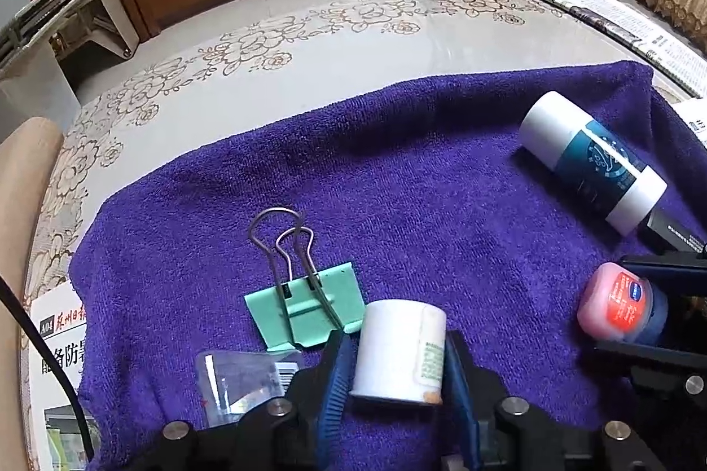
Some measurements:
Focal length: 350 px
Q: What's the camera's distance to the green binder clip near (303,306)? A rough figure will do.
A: 12 centimetres.
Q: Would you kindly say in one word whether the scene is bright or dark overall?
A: Bright
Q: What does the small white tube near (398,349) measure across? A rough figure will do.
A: 3 centimetres.
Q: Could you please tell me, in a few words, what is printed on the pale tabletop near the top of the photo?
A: A brown floral pattern
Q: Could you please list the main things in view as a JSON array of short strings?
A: ["purple towel", "green binder clip", "white cylindrical object", "clear plastic container", "white and teal bottle", "small pink and blue container", "newspaper", "table", "black gripper"]
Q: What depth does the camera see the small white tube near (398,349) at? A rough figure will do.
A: 10 centimetres.
